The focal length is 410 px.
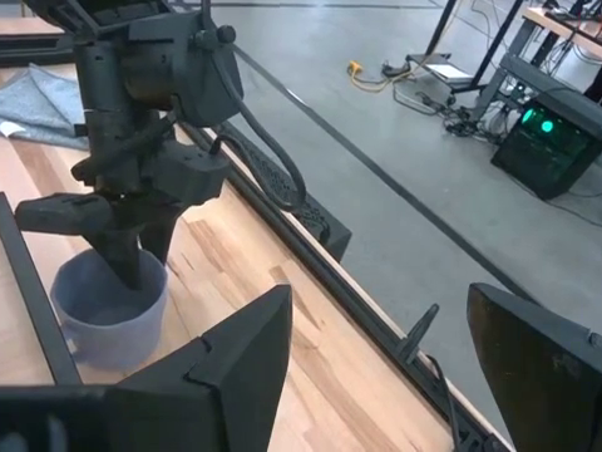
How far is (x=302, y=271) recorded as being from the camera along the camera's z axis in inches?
21.29

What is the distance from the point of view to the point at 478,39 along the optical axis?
376.5cm

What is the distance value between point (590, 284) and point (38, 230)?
2.359 metres

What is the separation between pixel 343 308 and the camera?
513 millimetres

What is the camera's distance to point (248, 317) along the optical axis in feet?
0.278

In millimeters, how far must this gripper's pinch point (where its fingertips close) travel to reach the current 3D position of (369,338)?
405

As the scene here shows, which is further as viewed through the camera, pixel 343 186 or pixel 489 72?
pixel 489 72

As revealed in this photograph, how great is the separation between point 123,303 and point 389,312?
1.283 meters

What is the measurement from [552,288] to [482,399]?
0.818 m

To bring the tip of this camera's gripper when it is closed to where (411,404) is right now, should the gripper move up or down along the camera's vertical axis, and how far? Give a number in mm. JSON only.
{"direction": "down", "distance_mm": 181}

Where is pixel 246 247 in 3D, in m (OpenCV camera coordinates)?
(-0.070, 0.029, 0.550)

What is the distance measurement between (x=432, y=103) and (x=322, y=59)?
0.872m

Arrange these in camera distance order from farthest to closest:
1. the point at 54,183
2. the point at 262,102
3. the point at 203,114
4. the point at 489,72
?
1. the point at 489,72
2. the point at 262,102
3. the point at 54,183
4. the point at 203,114

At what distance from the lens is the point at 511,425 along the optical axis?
8.0cm

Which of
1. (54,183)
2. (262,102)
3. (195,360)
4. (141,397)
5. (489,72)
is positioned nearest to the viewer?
(141,397)

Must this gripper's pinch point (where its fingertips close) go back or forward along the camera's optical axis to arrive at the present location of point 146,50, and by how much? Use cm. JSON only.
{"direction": "forward", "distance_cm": 17.9}

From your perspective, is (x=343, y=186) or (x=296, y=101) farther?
(x=296, y=101)

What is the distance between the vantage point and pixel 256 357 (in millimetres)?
76

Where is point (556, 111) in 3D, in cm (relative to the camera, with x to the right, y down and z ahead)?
(147.1, -66.2, 219.8)

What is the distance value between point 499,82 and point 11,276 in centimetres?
288.7

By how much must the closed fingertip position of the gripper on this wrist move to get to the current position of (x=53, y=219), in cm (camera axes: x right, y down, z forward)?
(-18.8, -2.4, 18.3)

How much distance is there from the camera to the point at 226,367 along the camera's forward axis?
0.212ft

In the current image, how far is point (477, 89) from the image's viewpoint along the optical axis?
3076 millimetres

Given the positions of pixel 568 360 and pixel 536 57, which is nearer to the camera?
pixel 568 360

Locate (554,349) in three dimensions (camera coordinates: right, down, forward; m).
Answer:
(0.043, 0.021, 0.065)

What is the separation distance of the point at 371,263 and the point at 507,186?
124.8cm

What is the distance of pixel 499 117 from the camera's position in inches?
105.99
